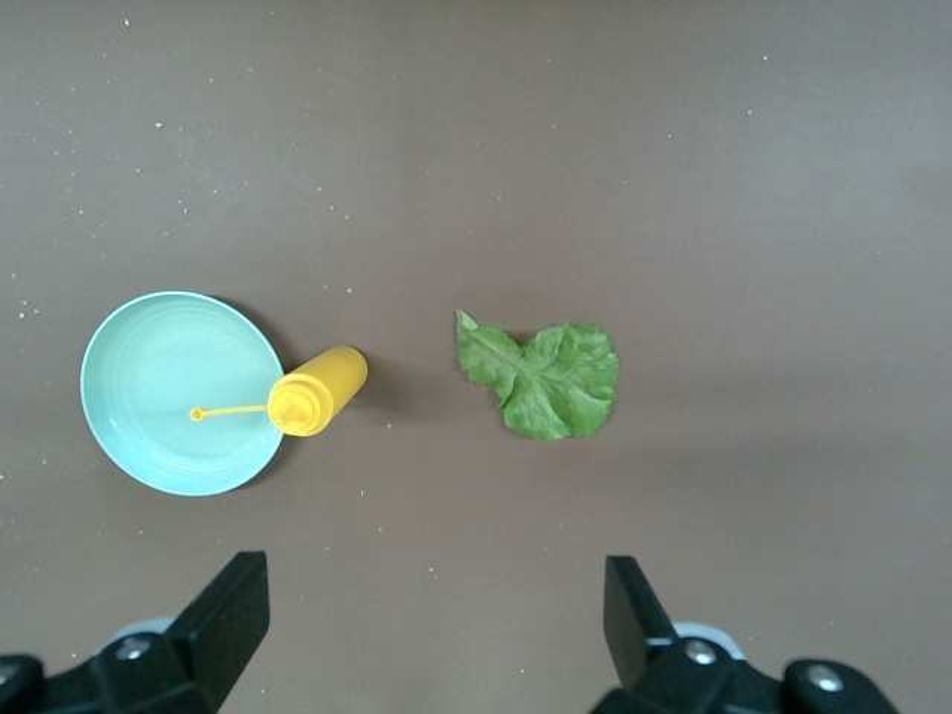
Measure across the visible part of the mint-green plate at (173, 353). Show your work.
Real size ≈ 19.7 cm
Edges: (181, 292), (181, 494)
Size in the image = 494 − 292 = 202 px
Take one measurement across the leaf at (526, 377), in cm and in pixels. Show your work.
Real size ≈ 14.5 cm
Edges: (464, 371), (615, 387)
Size in the image = √((615 − 464)² + (387 − 371)²) = 152 px
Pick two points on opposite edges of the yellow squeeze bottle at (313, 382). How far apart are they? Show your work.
Real size ≈ 4.4 cm
Edges: (302, 365), (334, 413)
Size in the image = √((334 − 302)² + (413 − 365)²) = 58 px
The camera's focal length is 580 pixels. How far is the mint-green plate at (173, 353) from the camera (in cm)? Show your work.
Distance = focal length × real size ÷ size in the image = 580 × 19.7 ÷ 202 = 56.6 cm
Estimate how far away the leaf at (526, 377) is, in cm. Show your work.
Distance = focal length × real size ÷ size in the image = 580 × 14.5 ÷ 152 = 55.3 cm
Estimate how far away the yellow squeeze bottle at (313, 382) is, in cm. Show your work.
Distance = focal length × real size ÷ size in the image = 580 × 4.4 ÷ 58 = 44.0 cm
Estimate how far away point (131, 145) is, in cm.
52.4
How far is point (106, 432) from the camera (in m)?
0.55
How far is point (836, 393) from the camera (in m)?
0.55
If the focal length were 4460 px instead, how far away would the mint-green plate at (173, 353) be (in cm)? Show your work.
Distance = focal length × real size ÷ size in the image = 4460 × 19.7 ÷ 202 = 435.0 cm
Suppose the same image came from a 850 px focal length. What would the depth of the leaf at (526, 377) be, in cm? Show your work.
Distance = focal length × real size ÷ size in the image = 850 × 14.5 ÷ 152 = 81.1 cm
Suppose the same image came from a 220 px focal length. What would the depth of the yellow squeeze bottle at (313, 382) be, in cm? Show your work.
Distance = focal length × real size ÷ size in the image = 220 × 4.4 ÷ 58 = 16.7 cm
